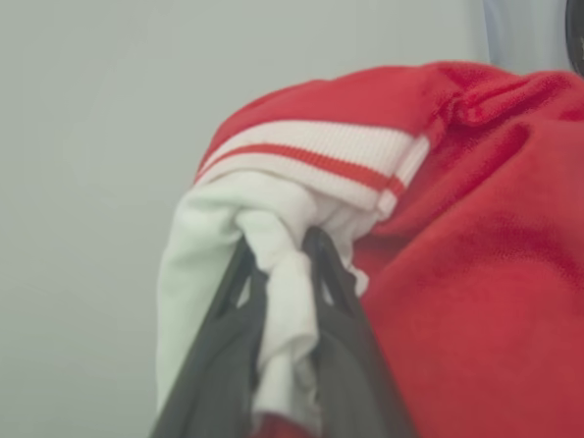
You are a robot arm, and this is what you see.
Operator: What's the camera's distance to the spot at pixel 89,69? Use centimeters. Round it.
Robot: 43cm
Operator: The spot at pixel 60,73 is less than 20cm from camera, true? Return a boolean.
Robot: false
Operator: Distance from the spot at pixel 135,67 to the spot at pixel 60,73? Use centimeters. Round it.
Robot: 7cm
